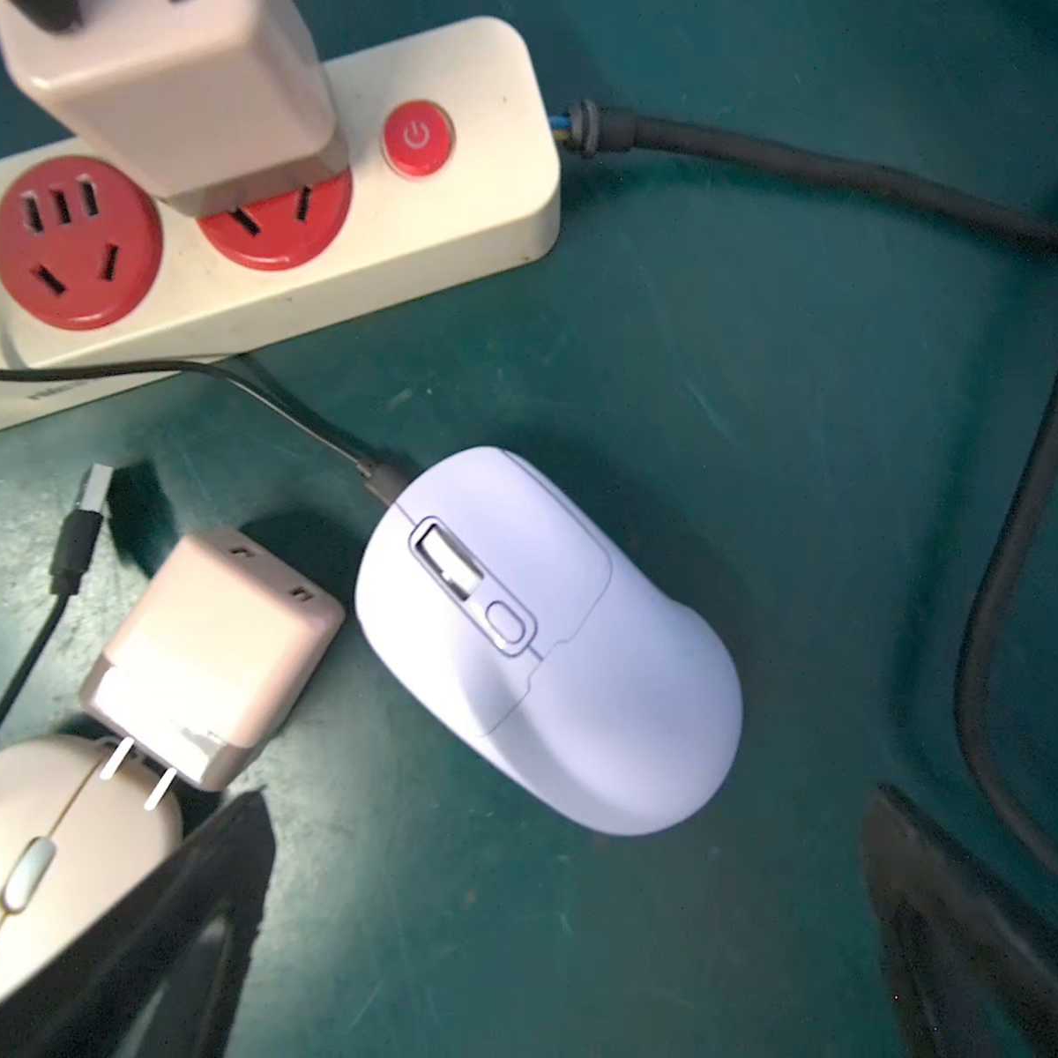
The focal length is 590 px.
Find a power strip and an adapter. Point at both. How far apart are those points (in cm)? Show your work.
Power strip: at (438, 229), depth ≈ 14.7 cm
Adapter: at (203, 670), depth ≈ 14.0 cm
Offset across the image ≈ 11.4 cm
Depth offset = 14.7 − 14.0 = 0.7 cm
Straight-line distance = √(offset across the image² + depth offset²) = √(11.4² + 0.7²) = 11.4 cm
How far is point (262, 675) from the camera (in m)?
0.142
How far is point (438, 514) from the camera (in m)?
0.133
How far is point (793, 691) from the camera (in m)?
0.174
